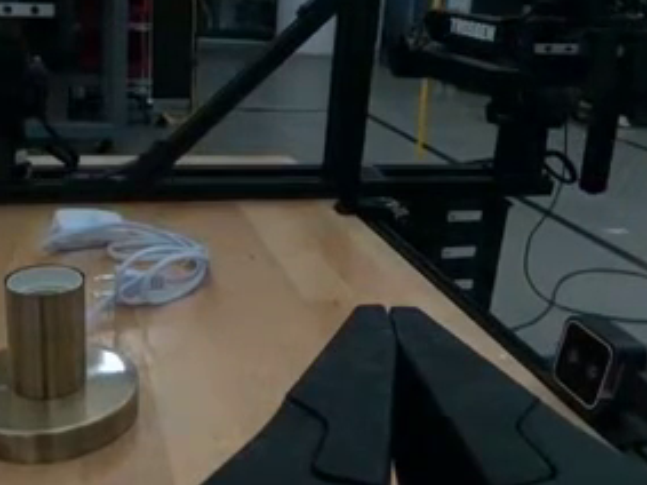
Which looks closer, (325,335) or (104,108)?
(325,335)

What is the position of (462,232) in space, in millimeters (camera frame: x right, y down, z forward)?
(163, -12, 868)

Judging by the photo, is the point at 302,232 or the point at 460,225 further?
the point at 460,225

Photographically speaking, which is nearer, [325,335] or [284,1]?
[325,335]

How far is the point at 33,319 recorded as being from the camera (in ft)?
1.219

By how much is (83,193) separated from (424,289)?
0.354m

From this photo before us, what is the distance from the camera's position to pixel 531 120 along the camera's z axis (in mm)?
819

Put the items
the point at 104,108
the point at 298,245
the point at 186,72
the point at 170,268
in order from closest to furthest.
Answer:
the point at 170,268
the point at 298,245
the point at 104,108
the point at 186,72

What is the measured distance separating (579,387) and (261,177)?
0.462 metres

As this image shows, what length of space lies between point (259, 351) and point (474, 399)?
0.412 meters

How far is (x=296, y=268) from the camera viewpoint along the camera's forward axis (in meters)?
0.613

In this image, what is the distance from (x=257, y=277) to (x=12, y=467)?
0.870 ft

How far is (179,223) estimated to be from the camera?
0.691 metres

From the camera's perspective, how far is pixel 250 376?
453mm

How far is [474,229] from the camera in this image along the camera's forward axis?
0.872 metres

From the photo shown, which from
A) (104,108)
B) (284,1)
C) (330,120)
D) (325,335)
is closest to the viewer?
(325,335)

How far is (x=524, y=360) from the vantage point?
498mm

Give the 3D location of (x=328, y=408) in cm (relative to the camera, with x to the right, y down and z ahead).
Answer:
(0.0, 1.6, 7.4)

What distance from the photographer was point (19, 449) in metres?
0.362

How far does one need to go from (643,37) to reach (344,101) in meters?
0.300

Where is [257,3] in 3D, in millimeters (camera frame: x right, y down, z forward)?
(-459, -1646, 5041)

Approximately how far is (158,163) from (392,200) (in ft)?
0.831

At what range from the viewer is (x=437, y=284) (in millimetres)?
606
